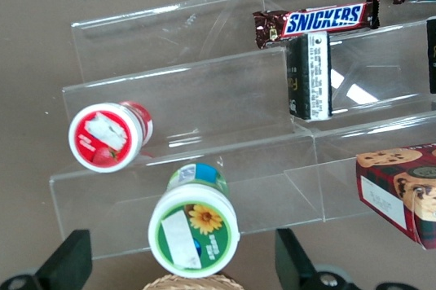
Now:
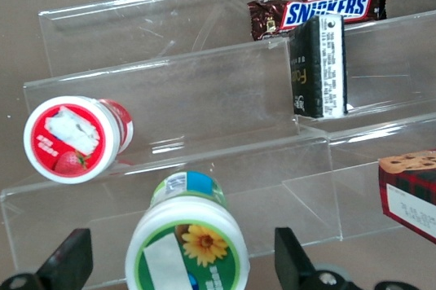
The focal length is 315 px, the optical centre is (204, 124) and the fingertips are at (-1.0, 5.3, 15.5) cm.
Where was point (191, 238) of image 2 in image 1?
[196, 214]
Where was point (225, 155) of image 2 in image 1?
[227, 150]
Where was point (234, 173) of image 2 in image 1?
[235, 165]
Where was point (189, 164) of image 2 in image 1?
[198, 157]
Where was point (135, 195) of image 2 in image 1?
[155, 181]
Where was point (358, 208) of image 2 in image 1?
[341, 195]
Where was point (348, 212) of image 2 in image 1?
[331, 198]
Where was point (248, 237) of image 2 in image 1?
[246, 217]
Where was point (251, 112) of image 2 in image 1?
[253, 112]
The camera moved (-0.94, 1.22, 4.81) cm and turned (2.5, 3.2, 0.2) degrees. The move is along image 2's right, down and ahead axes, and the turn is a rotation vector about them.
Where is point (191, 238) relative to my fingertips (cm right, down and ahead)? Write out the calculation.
In image 1: (196, 214)
Lens distortion: small
With the camera's turn undone = (196, 214) rotated by (-2.5, -3.2, -0.2) degrees = (178, 229)
Disparity in x = 178 − 191 = -13 px
Pixels from centre = 178 − 204 = -26 px
Depth = (focal length × move right − pixels from centre × move ahead) / disparity = (315 × (-0.94) − (-26) × 4.81) / (-13) = (-296.1 − (-125.06)) / (-13) = -171.04 / (-13) = 13.2 cm
Right of the camera = (x − centre x) × depth / focal length = (191 − 204) × 13.2 / 315 = -0.5 cm
Down from the camera = (y − centre y) × depth / focal length = (238 − 124) × 13.2 / 315 = 4.8 cm
From the fingertips = (right, down, depth) − fingertips = (-0.5, 4.8, 13.2) − (-1.0, 5.3, 15.5) = (0.5, -0.5, -2.3) cm
Between the fingers? yes
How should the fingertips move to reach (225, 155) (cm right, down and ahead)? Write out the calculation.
In image 1: (227, 150)
Lens distortion: small
With the camera's turn undone = (227, 150) rotated by (-2.5, -3.2, -0.2) degrees = (210, 164)
Disparity in x = 210 − 225 = -15 px
Pixels from centre = 210 − 204 = 6 px
Depth = (focal length × move right − pixels from centre × move ahead) / disparity = (315 × (-0.94) − 6 × 4.81) / (-15) = (-296.1 − 28.86) / (-15) = -324.96 / (-15) = 21.7 cm
Right of the camera = (x − centre x) × depth / focal length = (225 − 204) × 21.7 / 315 = 1.4 cm
Down from the camera = (y − centre y) × depth / focal length = (155 − 124) × 21.7 / 315 = 2.1 cm
From the fingertips = (right, down, depth) − fingertips = (1.4, 2.1, 21.7) − (-1.0, 5.3, 15.5) = (2.4, -3.2, 6.2) cm
Between the fingers? no
